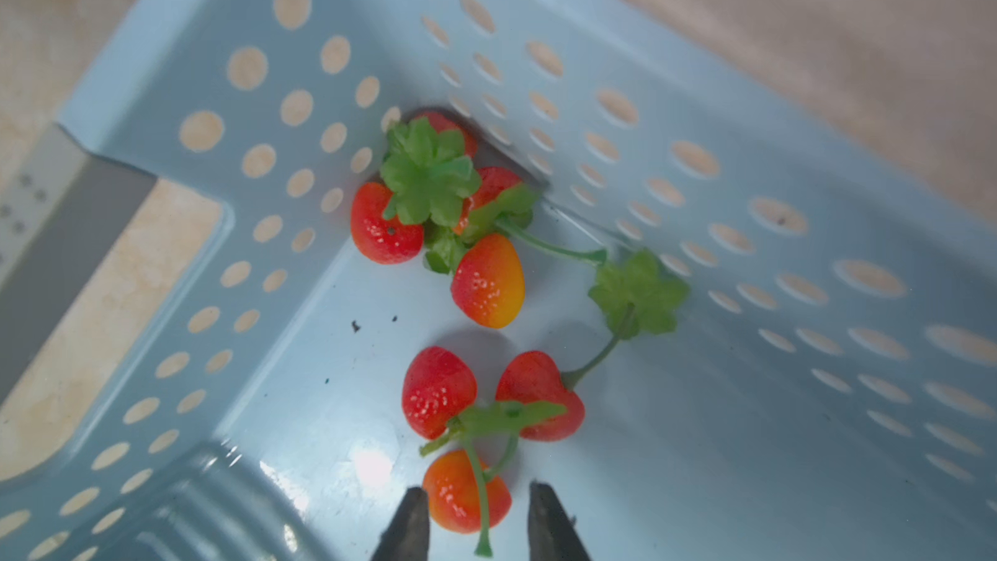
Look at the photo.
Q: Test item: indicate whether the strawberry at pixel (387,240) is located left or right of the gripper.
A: left
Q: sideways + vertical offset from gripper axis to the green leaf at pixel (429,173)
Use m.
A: left 0.015 m; up 0.054 m
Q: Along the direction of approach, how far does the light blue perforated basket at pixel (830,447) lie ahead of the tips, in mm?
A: 19 mm
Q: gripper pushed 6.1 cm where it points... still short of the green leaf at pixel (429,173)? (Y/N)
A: N
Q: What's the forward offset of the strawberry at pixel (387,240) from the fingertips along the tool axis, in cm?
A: 5.2 cm
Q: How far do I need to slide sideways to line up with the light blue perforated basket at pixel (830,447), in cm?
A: right 9.6 cm
